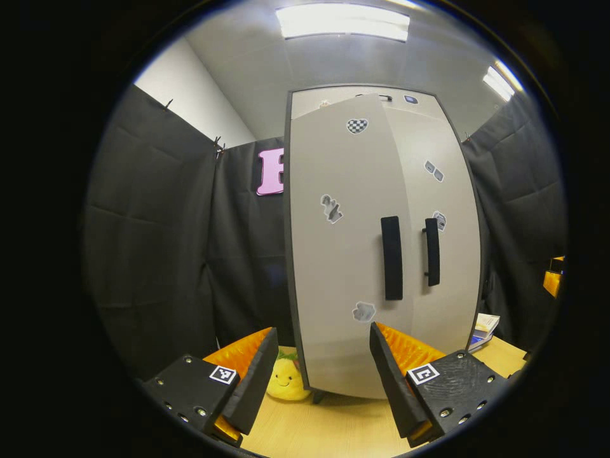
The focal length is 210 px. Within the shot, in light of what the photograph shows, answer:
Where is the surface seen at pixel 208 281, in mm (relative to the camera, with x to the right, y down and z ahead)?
(-656, 393, 1219)

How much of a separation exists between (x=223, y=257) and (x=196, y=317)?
482 millimetres

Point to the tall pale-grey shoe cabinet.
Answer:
[381,241]

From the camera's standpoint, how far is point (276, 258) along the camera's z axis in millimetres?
1151

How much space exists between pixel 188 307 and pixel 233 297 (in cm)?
31.2

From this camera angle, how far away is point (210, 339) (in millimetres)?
1068

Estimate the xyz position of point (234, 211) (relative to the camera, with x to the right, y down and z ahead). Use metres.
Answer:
(-0.472, -0.133, 1.299)

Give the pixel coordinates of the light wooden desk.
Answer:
[325, 432]

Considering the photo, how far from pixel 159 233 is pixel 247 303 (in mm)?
703

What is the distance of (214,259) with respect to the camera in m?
1.242

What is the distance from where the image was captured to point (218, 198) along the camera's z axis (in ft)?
4.376

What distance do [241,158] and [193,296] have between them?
1.129 m

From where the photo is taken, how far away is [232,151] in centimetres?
143.5

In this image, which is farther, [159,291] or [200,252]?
[200,252]

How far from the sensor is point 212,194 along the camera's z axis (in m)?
1.374

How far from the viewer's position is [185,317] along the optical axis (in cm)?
95.0

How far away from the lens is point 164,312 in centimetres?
81.8

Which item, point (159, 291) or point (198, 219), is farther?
point (198, 219)
